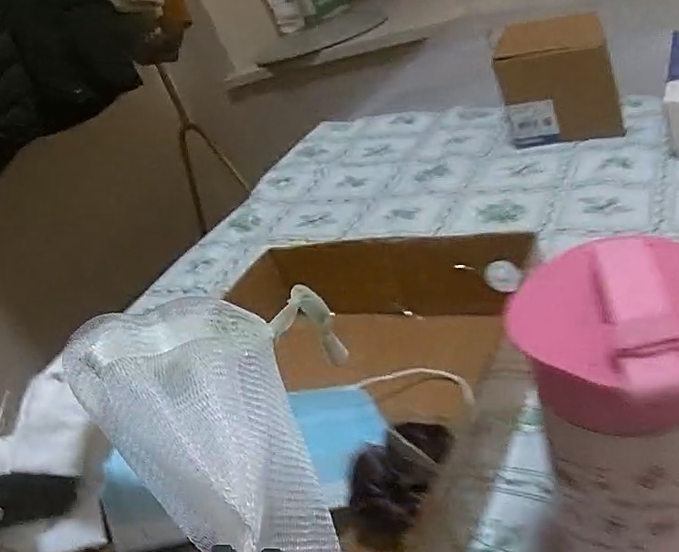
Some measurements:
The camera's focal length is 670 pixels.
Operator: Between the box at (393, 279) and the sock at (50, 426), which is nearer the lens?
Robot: The sock
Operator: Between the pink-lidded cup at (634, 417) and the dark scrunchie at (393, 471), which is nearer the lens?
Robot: The pink-lidded cup
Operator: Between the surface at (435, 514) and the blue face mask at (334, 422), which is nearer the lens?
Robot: The surface at (435, 514)
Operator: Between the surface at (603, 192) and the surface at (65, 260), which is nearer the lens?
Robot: The surface at (603, 192)
